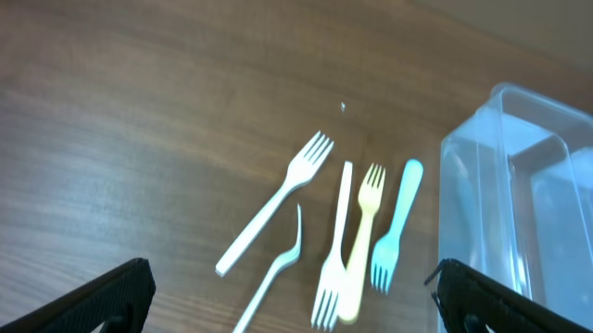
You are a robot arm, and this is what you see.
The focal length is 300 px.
### The bent white fork seen at (277, 268) and the spot at (402, 90): which one is nearer to the camera?
bent white fork seen at (277, 268)

### Please compute the straight-line distance between the bent white fork seen at (277, 268) and the forks seen at (364, 230). Use cm.
9.6

### Compute the depth of the forks seen at (364, 230) in camera coordinates. Use cm.
30.5

### How much extra distance from the camera does the spot at (140, 122) have compared with the spot at (135, 225)? Use cm.
3.9

### Which one is farther, camera-wise: the spot at (293, 62) or the spot at (170, 200)?
spot at (293, 62)

### For this image, determine the depth of the spot at (167, 32). Use cm.
35.1

### Camera distance of the spot at (193, 193)? Use cm.
28.2

